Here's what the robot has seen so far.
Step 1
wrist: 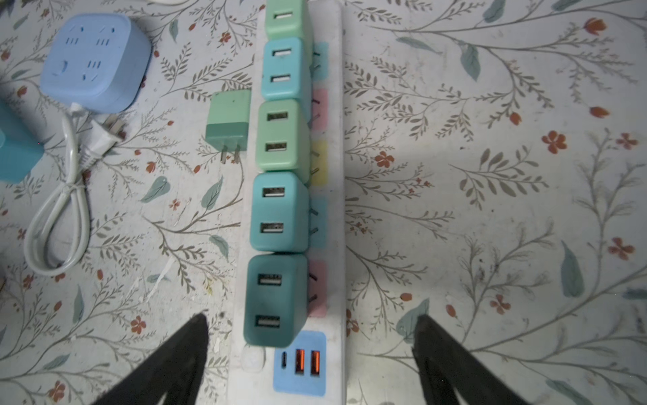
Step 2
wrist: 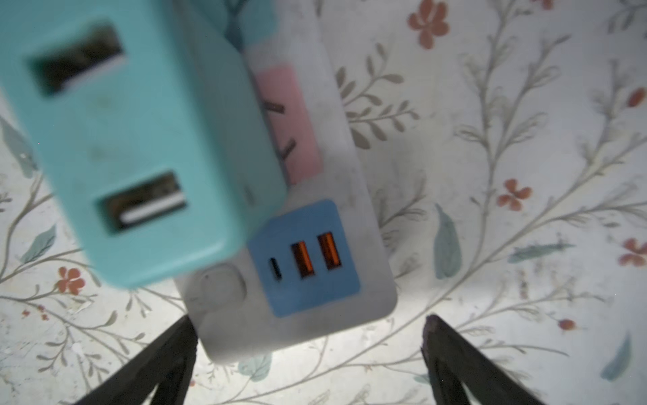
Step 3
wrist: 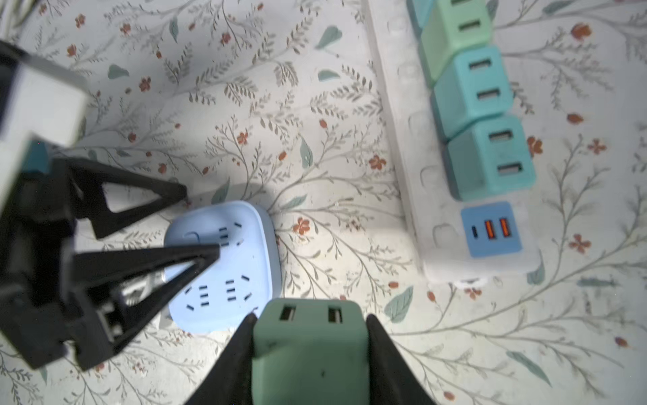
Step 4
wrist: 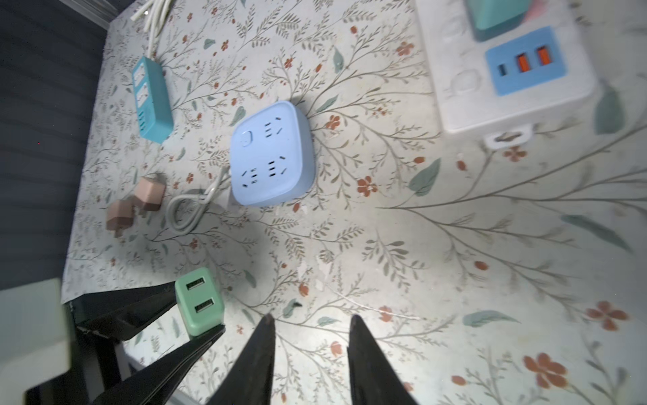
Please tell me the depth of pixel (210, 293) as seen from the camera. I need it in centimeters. About 17.6cm.
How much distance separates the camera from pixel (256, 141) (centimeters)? 25.1cm, roughly.
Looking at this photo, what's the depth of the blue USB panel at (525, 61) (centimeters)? About 14.3cm.
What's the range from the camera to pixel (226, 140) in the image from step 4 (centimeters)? 32.2cm or so.
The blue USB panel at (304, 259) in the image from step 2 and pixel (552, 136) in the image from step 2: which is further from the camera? That would be pixel (552, 136) in the image from step 2.
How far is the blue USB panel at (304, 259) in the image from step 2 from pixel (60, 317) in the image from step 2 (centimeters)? ~14.7cm
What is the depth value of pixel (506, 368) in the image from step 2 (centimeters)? Depth: 11.7cm.
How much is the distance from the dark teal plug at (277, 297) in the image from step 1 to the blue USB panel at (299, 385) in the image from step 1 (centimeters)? Looks like 7.0cm.
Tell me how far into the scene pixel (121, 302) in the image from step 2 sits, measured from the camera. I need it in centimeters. Close to 11.9cm.
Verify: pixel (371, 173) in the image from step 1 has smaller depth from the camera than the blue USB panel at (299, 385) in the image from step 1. no
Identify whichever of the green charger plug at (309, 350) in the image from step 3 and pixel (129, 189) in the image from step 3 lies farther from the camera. Pixel (129, 189) in the image from step 3 is the more distant one.
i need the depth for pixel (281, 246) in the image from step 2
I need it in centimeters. Pixel (281, 246) in the image from step 2 sits about 7.5cm away.
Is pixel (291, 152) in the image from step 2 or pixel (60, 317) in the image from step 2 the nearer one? Pixel (291, 152) in the image from step 2 is in front.
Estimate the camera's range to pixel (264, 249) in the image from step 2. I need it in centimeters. Maybe 7.5cm.
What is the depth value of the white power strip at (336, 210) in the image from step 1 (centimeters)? Estimated at 15.3cm.
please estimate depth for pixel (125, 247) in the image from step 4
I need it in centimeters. 42.3cm or so.
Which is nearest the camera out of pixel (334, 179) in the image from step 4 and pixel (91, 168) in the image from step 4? Pixel (334, 179) in the image from step 4.
